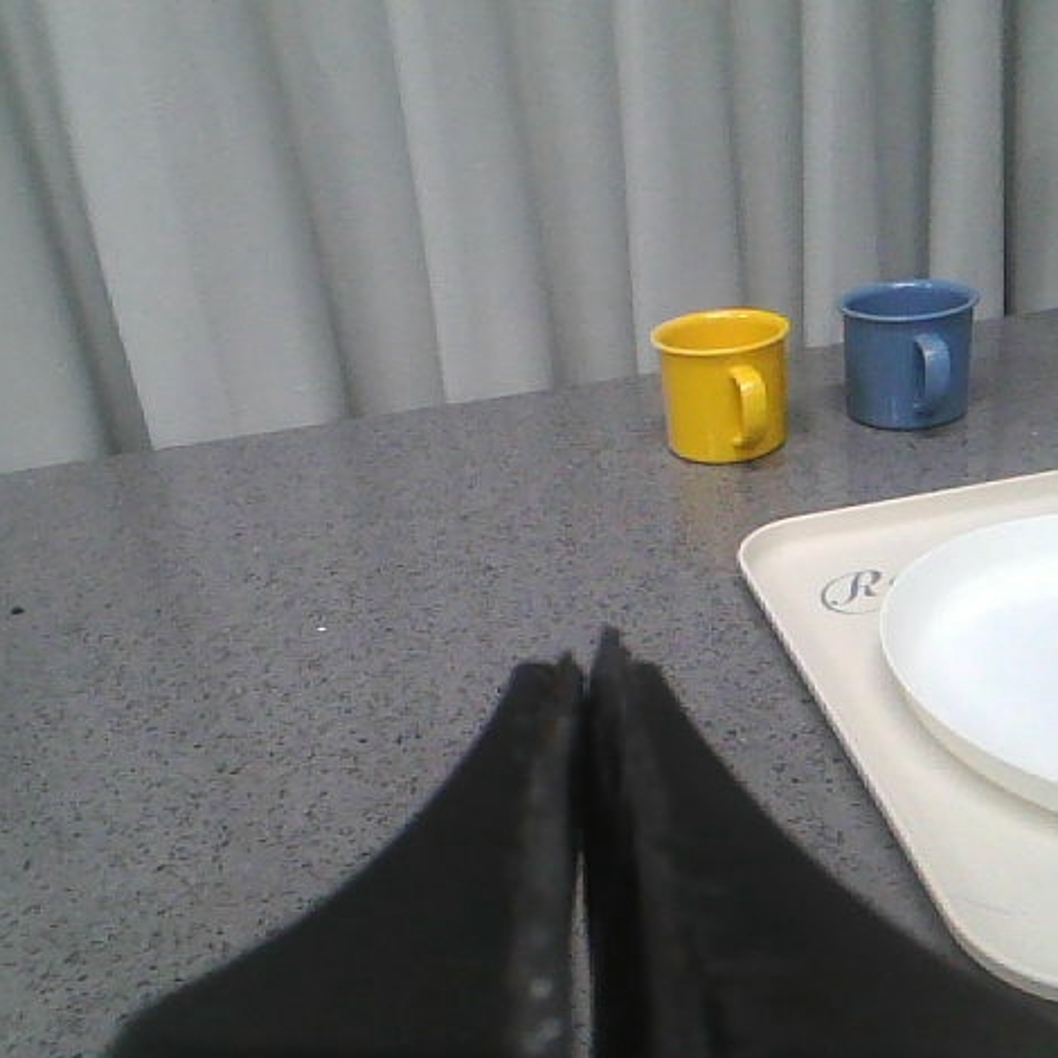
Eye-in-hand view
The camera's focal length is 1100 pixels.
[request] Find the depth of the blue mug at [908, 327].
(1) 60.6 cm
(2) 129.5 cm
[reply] 1
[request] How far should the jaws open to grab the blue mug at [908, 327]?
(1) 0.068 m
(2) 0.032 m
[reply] 1
